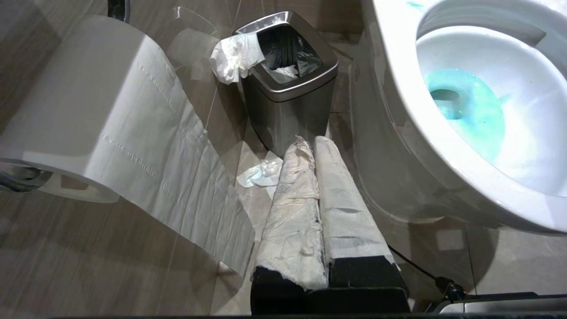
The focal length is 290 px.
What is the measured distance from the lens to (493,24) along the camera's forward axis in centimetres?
53.9

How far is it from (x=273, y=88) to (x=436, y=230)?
564 mm

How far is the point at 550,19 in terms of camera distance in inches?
19.17

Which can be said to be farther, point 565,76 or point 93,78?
point 565,76

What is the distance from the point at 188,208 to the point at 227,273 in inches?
18.72

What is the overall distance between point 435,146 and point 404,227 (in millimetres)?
452

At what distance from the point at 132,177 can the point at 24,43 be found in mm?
134

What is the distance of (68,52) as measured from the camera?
0.168 m

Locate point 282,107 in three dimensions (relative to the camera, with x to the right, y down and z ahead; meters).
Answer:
(-0.004, -0.118, 0.614)

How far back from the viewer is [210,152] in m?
0.314

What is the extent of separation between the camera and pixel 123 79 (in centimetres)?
17.1

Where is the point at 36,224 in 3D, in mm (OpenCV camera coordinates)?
(-191, 48, 217)

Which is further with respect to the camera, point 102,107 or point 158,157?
point 158,157

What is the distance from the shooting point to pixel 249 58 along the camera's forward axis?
59.1cm

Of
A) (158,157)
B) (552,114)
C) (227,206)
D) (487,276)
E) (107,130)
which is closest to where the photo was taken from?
(107,130)

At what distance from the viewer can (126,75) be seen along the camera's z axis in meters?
0.173

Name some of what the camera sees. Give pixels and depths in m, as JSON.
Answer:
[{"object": "bowl", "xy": [398, 110], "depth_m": 0.418}, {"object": "toilet paper roll", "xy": [89, 110], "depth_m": 0.157}]

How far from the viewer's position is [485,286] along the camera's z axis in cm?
68.6
